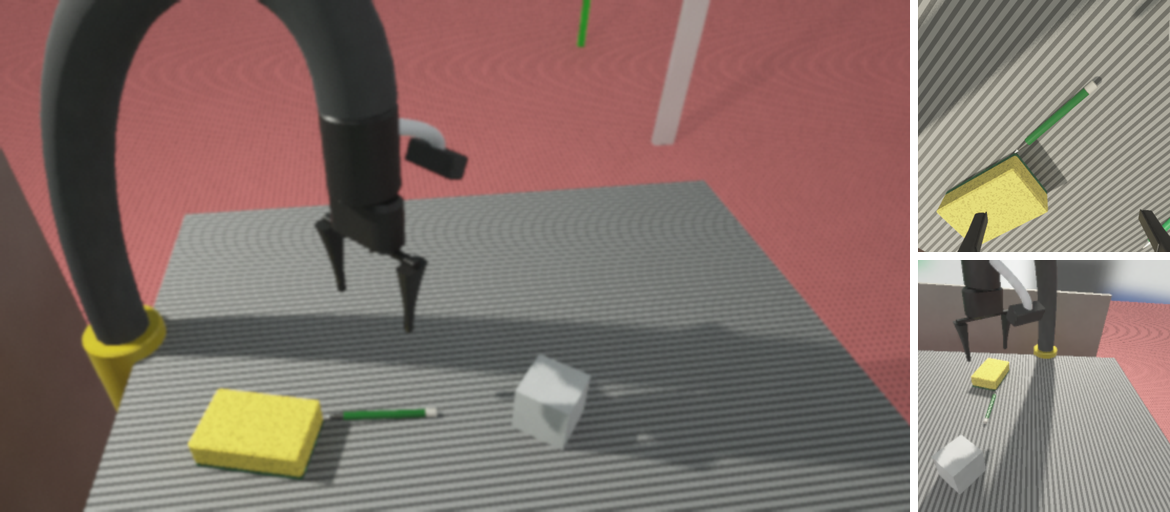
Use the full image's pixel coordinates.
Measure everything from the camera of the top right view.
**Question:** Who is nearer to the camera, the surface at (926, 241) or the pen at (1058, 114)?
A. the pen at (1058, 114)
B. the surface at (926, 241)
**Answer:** A. the pen at (1058, 114)

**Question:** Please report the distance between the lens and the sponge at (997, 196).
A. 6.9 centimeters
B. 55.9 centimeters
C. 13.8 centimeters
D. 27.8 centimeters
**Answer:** D. 27.8 centimeters

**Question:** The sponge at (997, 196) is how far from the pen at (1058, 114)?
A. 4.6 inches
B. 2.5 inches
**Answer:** A. 4.6 inches

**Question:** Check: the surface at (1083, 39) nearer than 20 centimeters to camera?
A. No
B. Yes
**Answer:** A. No

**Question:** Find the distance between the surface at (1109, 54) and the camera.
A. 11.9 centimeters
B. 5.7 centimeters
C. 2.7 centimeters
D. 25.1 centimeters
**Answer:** D. 25.1 centimeters

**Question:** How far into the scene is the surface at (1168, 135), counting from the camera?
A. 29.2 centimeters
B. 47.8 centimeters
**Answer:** A. 29.2 centimeters

